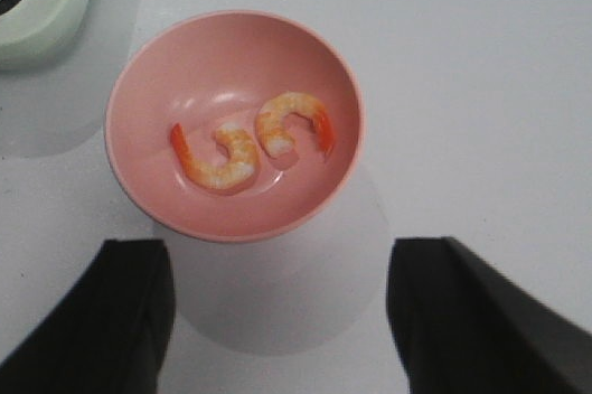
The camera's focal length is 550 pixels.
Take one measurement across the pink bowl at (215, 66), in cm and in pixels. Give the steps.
Actual span: about 13.1 cm
Opposite edges: (105, 126), (362, 126)
Apparent span = 362 - 105 = 257 px
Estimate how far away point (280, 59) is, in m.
0.33
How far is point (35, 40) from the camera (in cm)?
31.1
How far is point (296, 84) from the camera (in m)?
0.33
